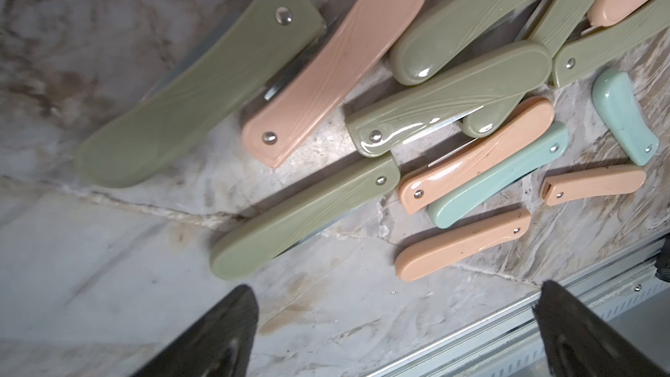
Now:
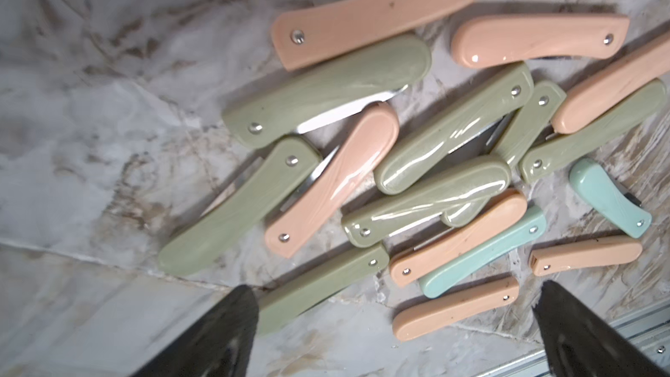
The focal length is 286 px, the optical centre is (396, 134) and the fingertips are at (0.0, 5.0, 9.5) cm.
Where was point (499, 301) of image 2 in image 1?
[509, 234]
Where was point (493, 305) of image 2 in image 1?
[503, 238]
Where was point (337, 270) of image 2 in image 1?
[336, 190]
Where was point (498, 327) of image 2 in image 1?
[501, 267]
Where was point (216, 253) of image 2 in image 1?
[171, 161]
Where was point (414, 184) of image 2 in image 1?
[440, 71]
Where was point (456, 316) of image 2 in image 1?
[466, 251]
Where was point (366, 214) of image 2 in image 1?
[378, 111]
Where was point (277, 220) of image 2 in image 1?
[260, 111]
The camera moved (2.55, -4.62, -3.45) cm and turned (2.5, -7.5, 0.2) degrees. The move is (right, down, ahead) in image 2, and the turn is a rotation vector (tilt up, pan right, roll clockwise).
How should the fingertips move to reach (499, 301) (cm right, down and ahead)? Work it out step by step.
In image 1: (509, 234)
Lens distortion: small
With the camera's turn undone = (509, 234) rotated by (-2.5, 7.5, -0.2) degrees = (558, 255)
Disparity in x = 558 − 499 = 59 px
Pixels from centre = 558 − 396 = 162 px
Depth = (focal length × move right − pixels from centre × move ahead) / disparity = (286 × 2.55 − 162 × (-3.45)) / 59 = (729.3 − (-558.9)) / 59 = 1288.2 / 59 = 21.8 cm
Right of the camera ≈ 7.9 cm
Down from the camera ≈ 11.8 cm
From the fingertips = (right, down, depth) − fingertips = (7.9, 11.8, 21.8) − (0.0, 5.0, 9.5) = (7.9, 6.8, 12.3) cm
Between the fingers? no
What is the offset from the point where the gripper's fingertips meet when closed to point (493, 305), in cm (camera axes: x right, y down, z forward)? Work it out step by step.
In image 1: (503, 238)
Lens distortion: small
With the camera's turn undone = (503, 238) rotated by (-2.5, 7.5, -0.2) degrees = (551, 259)
Disparity in x = 551 − 493 = 58 px
Pixels from centre = 551 − 396 = 155 px
Depth = (focal length × move right − pixels from centre × move ahead) / disparity = (286 × 2.55 − 155 × (-3.45)) / 58 = (729.3 − (-534.75)) / 58 = 1264.05 / 58 = 21.8 cm
Right of the camera ≈ 7.4 cm
Down from the camera ≈ 12.2 cm
From the fingertips = (right, down, depth) − fingertips = (7.4, 12.2, 21.8) − (0.0, 5.0, 9.5) = (7.4, 7.2, 12.3) cm
Between the fingers? no
